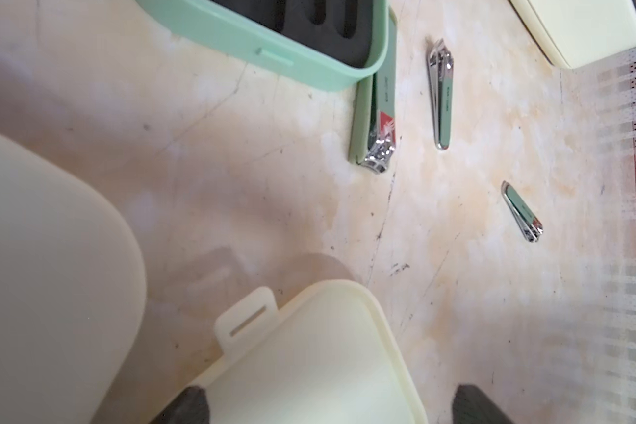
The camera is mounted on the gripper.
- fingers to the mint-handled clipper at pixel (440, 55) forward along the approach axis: 0.148 meters
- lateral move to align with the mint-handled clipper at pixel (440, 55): 0.066 meters right
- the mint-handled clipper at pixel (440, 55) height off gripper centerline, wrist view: 0.080 meters up
